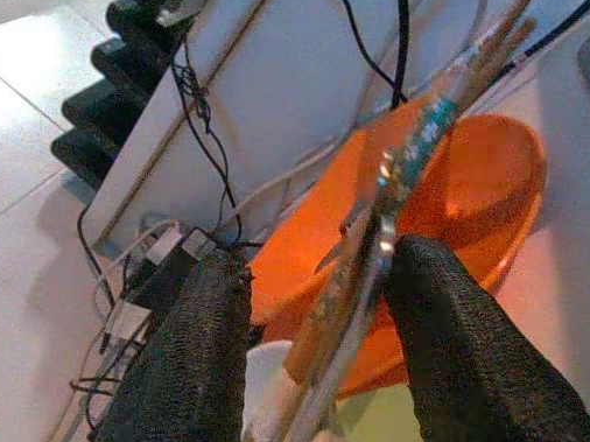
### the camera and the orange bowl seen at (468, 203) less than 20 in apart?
Yes.

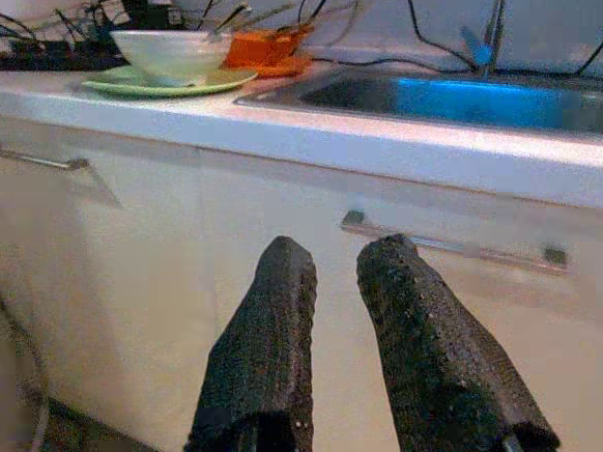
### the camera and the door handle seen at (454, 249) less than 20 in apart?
Yes.

